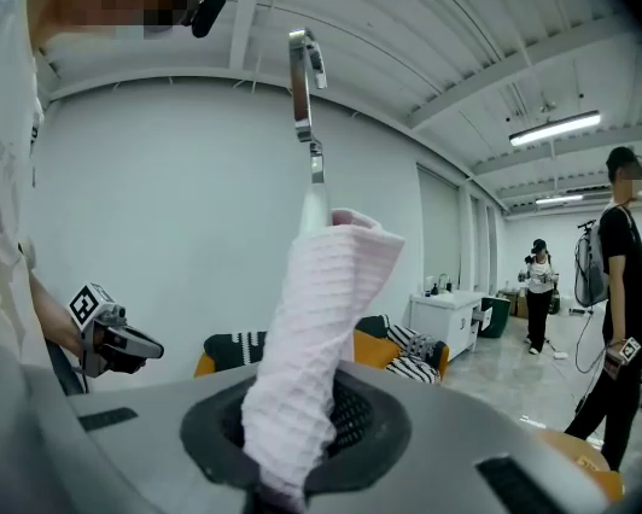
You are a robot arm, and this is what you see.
[request] From this vantage point, how far off is the spot at column 247, row 153 (inches)? Round it.
[reply] 47 in
[request] In three-dimensional space, how far apart are the spot at column 240, row 193 and the spot at column 247, row 153 (inches)? Round it.
[reply] 13 in
[request] Would you say the spot at column 149, row 209 sits under 20 in away from the camera?
[reply] No
[request] how far away is the spot at column 346, row 144 from the camera in this shot
Answer in inches. Round it.
[reply] 62 in
[request] From where the camera is, is the spot at column 240, row 193 the more distant one compared to the spot at column 365, row 146?
[reply] No
[request] which of the spot at column 424, row 158 and the spot at column 250, row 106 does the camera see from farther away
[reply] The spot at column 424, row 158
